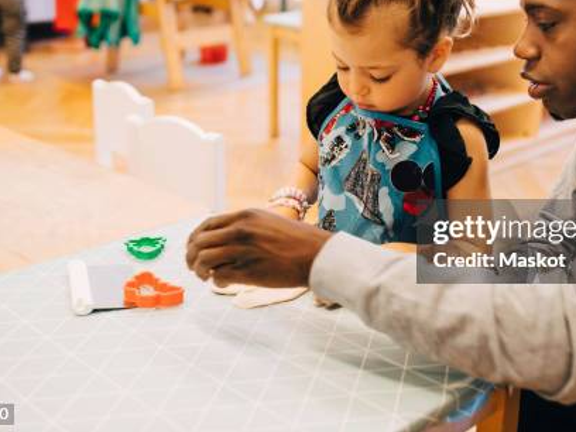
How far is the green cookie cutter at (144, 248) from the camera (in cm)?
122.0
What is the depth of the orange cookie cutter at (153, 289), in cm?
107.0
